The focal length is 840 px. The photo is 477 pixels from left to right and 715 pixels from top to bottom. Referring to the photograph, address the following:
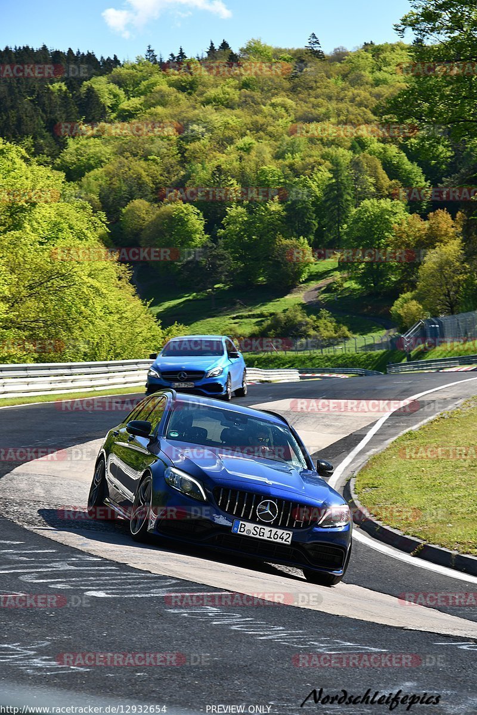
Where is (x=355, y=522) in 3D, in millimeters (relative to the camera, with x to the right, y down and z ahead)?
(1703, 2405, 12180)

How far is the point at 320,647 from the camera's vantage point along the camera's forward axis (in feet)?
17.2

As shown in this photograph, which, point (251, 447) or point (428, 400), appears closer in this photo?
point (251, 447)

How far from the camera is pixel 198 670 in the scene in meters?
4.50

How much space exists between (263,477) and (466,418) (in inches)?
541

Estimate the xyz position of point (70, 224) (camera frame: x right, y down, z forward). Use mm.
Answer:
(-12104, -9533, 60219)

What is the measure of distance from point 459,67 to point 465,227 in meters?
35.9

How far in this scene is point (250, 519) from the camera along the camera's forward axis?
7719mm

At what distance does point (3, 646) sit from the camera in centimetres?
459

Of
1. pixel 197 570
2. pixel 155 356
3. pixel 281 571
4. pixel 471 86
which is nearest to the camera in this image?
pixel 197 570

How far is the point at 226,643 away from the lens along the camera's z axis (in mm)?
5105

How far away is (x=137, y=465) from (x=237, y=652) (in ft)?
12.5

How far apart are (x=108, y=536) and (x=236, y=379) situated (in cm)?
1508

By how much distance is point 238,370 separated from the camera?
23516 millimetres

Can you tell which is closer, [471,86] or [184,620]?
[184,620]

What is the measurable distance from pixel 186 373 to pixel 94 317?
23643 mm

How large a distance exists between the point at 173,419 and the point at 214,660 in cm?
442

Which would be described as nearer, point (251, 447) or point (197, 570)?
point (197, 570)

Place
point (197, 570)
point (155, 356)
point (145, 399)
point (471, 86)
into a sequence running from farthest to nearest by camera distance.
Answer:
point (471, 86), point (155, 356), point (145, 399), point (197, 570)

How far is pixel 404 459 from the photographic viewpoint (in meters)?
16.5

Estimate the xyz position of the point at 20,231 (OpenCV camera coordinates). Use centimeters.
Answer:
(-1177, -681, 4525)

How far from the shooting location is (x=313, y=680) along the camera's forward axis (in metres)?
4.50

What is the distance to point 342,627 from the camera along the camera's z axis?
234 inches
